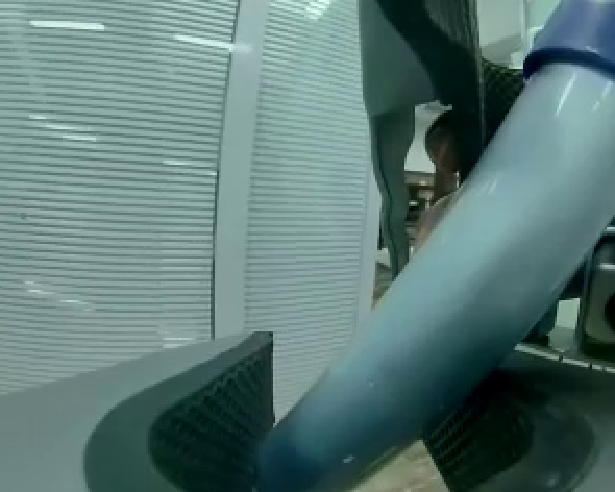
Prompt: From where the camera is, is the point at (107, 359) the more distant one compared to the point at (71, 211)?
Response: Yes

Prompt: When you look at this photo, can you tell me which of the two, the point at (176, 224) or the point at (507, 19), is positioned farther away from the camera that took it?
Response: The point at (507, 19)

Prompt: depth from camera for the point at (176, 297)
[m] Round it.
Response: 0.93 m

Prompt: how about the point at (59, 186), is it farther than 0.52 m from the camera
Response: Yes

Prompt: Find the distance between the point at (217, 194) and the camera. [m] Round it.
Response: 0.90 m

